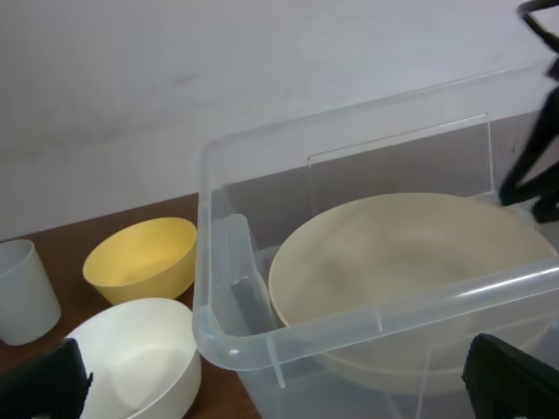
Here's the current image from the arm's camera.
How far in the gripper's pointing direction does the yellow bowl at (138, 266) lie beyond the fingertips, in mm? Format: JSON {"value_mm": 302}
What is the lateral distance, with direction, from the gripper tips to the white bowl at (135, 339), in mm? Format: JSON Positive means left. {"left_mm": 123}
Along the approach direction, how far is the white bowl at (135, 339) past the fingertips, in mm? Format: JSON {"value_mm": 187}
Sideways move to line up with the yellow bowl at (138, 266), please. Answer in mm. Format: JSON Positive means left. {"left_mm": 158}
